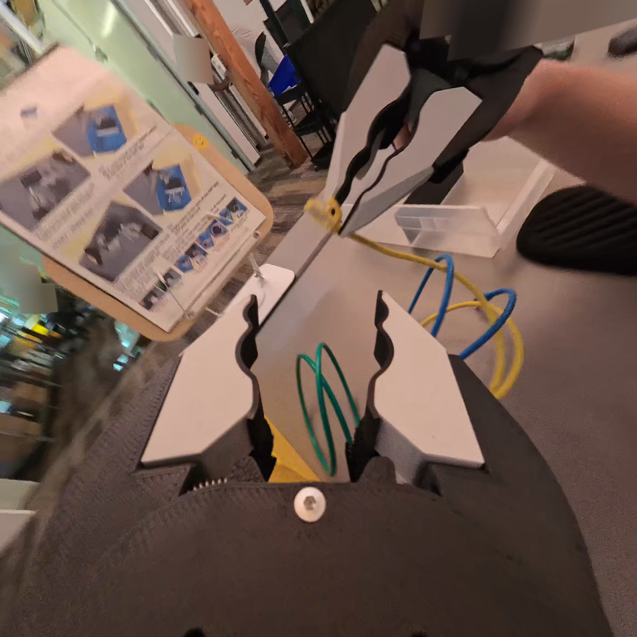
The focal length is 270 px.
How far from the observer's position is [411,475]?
6.6 centimetres

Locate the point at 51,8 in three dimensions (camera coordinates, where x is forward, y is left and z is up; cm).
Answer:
(367.5, 367.5, 425.9)

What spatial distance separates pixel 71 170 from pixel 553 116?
0.60m

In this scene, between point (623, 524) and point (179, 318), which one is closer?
point (623, 524)

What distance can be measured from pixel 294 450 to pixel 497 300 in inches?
13.48

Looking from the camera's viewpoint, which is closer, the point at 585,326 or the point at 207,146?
the point at 585,326

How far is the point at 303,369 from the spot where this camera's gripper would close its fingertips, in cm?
32.2

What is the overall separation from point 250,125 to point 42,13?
10.737ft

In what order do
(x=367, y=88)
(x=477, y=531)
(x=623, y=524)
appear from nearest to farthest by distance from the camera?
(x=477, y=531) < (x=367, y=88) < (x=623, y=524)

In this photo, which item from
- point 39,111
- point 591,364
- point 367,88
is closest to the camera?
point 367,88

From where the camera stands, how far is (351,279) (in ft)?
1.68

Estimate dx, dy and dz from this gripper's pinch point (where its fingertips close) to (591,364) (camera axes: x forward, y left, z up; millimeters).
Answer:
(109, -267, -60)

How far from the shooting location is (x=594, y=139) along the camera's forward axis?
0.22m

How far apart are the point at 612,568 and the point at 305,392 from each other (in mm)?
337

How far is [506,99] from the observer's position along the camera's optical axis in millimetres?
144

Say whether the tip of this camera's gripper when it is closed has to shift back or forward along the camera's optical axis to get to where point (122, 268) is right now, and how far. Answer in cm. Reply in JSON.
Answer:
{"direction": "forward", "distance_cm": 29.1}

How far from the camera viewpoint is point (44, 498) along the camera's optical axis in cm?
228.7

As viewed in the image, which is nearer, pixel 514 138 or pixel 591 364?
pixel 514 138

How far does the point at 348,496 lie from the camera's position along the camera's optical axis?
5.1 centimetres

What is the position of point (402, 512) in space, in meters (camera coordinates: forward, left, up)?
(0.049, -0.015, -0.036)

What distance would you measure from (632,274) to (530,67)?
27.2cm

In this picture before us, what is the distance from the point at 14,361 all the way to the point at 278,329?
563.8 centimetres

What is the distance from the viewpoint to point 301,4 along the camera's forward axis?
1.94 meters

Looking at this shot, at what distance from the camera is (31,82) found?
0.42 meters

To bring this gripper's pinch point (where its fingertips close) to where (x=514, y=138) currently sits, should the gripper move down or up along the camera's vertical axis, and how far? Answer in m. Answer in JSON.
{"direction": "up", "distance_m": 0.142}

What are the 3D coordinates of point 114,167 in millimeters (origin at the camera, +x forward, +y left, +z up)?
(427, 326, 241)

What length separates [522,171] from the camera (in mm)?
430
